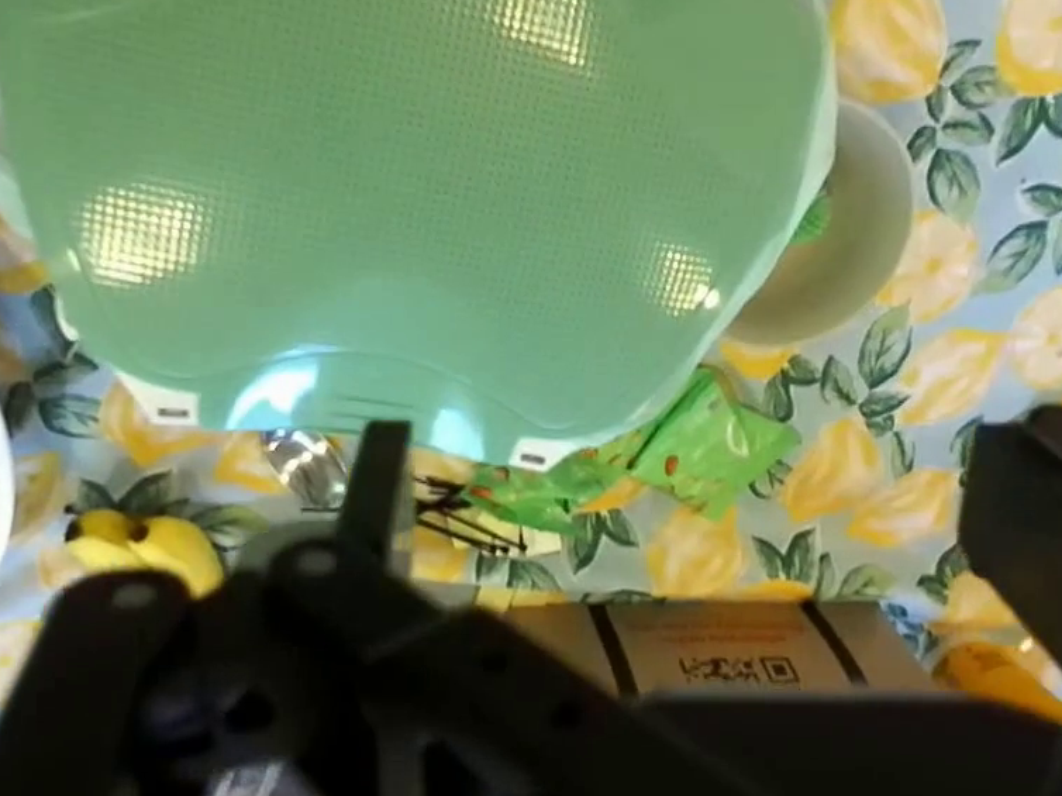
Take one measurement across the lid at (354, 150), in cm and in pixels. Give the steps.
Real size ≈ 28.0 cm
Opposite edges: (11, 150), (830, 150)
Size in pixels = 830 - 11 = 819 px
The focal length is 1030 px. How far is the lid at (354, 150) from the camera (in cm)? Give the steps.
Distance from the camera = focal length × real size / size in pixels = 1030 × 28.0 / 819 = 35.2 cm
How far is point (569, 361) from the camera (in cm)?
38.0
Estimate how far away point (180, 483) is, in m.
0.648
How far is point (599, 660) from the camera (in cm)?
69.2
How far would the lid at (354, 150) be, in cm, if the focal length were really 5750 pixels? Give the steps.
Distance from the camera = focal length × real size / size in pixels = 5750 × 28.0 / 819 = 196.6 cm
